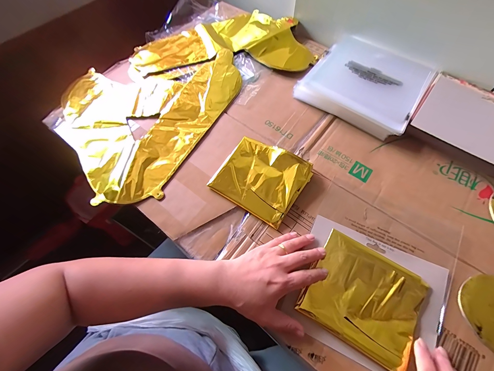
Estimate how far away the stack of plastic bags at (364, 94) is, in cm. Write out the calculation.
Opposite edges: (297, 81), (404, 132)
Real span ≈ 25.0 cm
Span in pixels = √((404 − 297)² + (132 − 81)²) = 119 px
Focal length ≈ 240 px
Depth = focal length × real span / span in pixels = 240 × 25.0 / 119 = 50.4 cm
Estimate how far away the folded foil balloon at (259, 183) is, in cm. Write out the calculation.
Opposite edges: (228, 156), (296, 199)
Real span ≈ 13.8 cm
Span in pixels = √((296 − 228)² + (199 − 156)²) = 80 px
Depth = focal length × real span / span in pixels = 240 × 13.8 / 80 = 41.4 cm
